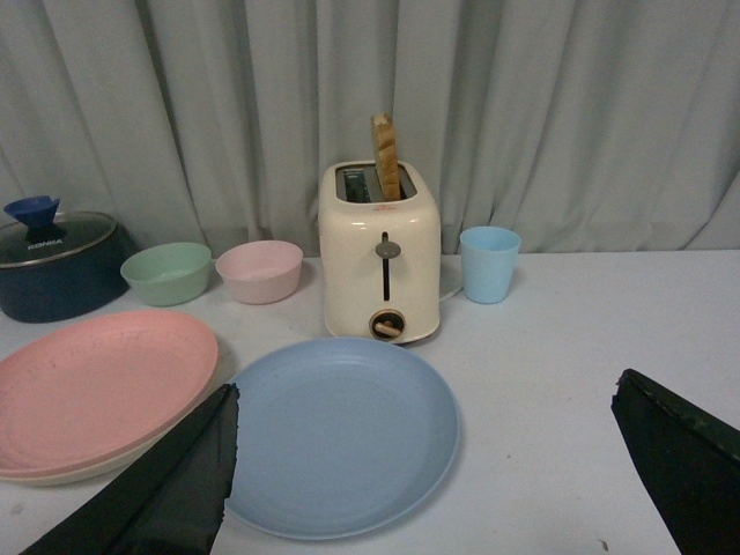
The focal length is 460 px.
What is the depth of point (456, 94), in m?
0.587
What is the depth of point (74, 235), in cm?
60.1
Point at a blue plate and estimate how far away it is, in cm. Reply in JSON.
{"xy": [348, 438], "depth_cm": 41.3}
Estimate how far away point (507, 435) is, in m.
0.418
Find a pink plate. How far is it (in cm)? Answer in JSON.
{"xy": [96, 390], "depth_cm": 47.7}
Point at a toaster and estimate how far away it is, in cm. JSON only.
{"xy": [382, 245], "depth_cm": 45.0}
